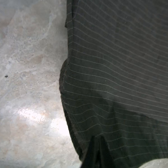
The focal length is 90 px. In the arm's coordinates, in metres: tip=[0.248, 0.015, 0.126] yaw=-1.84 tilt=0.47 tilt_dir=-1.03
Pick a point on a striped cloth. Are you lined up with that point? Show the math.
Striped cloth: at (138, 72)
Spot straight below the gripper: (77, 104)
Gap right in the picture ≈ 0.152 m
Gap up in the picture ≈ 0.063 m
Picture right, in the arm's axes = (cos(yaw), sin(yaw)) = (cos(-1.84), sin(-1.84)) = (-0.266, -0.964)
Picture up, in the arm's axes = (-sin(yaw), cos(yaw)) = (0.964, -0.266)
Move = gap right × picture right + gap up × picture up = 0.152 × (-0.266, -0.964) + 0.063 × (0.964, -0.266) = (0.020, -0.163) m
Target = tip + move = (0.248, 0.015) + (0.020, -0.163) = (0.268, -0.148) m
Distance to move = √(0.020² + (-0.163)²) = 0.164 m
Lined up (within 0.02 m)? 0.164 ≥ 0.02, so no
